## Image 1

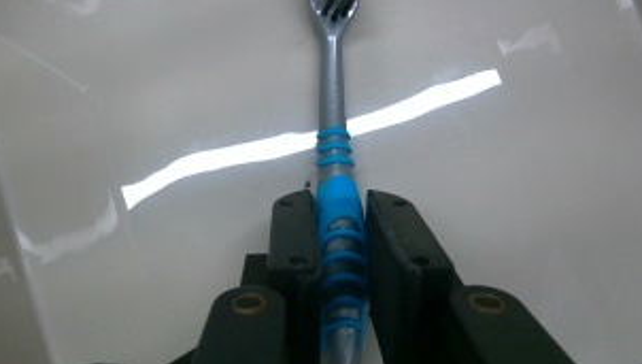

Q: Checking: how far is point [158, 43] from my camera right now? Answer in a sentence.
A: Relative to the camera, point [158, 43] sits at a depth of 0.121 m.
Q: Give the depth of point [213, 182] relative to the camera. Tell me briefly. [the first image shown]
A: In camera coordinates, point [213, 182] has a depth of 0.117 m.
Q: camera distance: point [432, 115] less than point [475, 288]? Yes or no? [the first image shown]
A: no
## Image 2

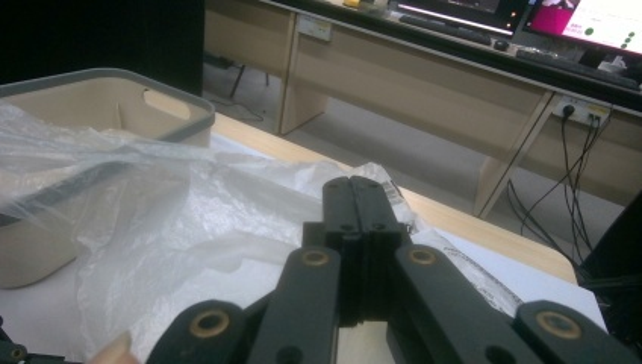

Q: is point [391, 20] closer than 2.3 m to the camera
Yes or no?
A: yes
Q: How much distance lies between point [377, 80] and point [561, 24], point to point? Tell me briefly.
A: Between point [377, 80] and point [561, 24], the distance is 0.810 m.
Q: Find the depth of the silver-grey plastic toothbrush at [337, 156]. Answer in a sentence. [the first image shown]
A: Relative to the camera, the silver-grey plastic toothbrush at [337, 156] sits at a depth of 0.097 m.
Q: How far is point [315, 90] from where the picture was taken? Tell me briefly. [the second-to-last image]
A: The distance between the lens and point [315, 90] is 0.121 m.
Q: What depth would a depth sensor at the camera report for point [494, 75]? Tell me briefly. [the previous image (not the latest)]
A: Along the camera's viewing axis, point [494, 75] is 0.123 m out.
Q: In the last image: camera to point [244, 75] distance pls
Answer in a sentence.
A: From the look of it, point [244, 75] is 2.689 m from the camera.
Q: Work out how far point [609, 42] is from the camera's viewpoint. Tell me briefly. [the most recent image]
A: Point [609, 42] lies at roughly 1.339 m from the camera.
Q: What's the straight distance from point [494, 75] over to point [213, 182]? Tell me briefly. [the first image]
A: Going straight from point [494, 75] to point [213, 182] covers 0.078 m.
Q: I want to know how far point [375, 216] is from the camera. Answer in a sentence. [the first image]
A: Seen from the camera, point [375, 216] lies at a depth of 0.085 m.
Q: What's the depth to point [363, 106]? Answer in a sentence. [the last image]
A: Relative to the camera, point [363, 106] sits at a depth of 1.706 m.
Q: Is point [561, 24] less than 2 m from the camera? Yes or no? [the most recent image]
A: yes
